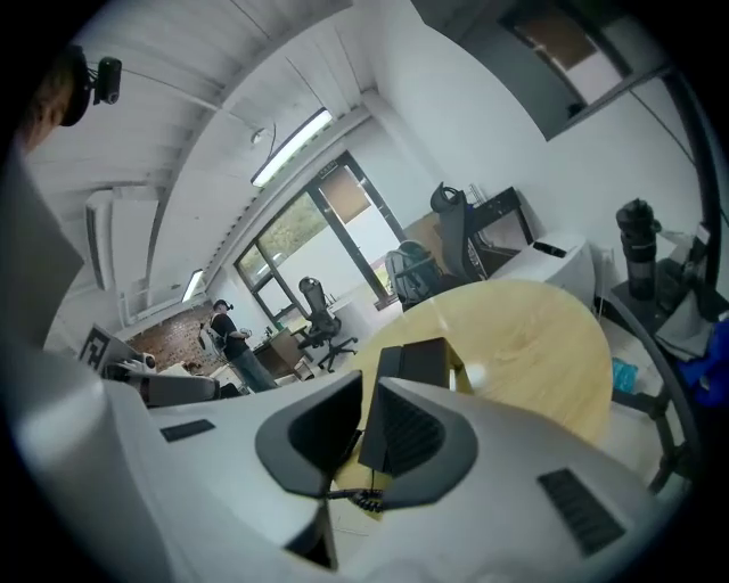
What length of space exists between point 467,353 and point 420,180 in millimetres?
2315

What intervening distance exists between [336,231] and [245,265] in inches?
89.93

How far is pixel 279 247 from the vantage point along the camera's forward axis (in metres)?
2.985

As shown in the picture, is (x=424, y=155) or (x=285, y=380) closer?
(x=424, y=155)

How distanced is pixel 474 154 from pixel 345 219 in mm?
2019

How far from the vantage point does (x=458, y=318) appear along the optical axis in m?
0.383

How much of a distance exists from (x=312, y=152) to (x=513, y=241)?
8.653ft

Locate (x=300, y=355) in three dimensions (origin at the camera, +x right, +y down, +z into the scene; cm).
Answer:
(-103.1, 104.8, 244.0)

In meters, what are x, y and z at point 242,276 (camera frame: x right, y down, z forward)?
(-2.814, -0.269, 3.352)

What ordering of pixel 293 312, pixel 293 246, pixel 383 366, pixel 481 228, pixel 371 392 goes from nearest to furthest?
pixel 383 366 → pixel 371 392 → pixel 481 228 → pixel 293 246 → pixel 293 312

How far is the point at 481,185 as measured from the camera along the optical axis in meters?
1.129

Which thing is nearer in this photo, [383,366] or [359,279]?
[383,366]

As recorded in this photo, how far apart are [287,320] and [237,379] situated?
1.802 metres

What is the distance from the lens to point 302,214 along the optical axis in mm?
2715

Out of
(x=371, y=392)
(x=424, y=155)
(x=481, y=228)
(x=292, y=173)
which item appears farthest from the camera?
(x=292, y=173)

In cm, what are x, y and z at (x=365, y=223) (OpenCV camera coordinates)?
(-2.9, -101.1, 258.4)

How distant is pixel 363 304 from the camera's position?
2.528m

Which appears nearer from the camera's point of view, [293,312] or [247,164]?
[247,164]

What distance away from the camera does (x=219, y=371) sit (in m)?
2.766

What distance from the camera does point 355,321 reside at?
89.22 inches

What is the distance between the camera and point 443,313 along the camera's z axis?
17.40 inches

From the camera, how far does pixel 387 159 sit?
198.7cm

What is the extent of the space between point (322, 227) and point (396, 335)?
264.9 centimetres
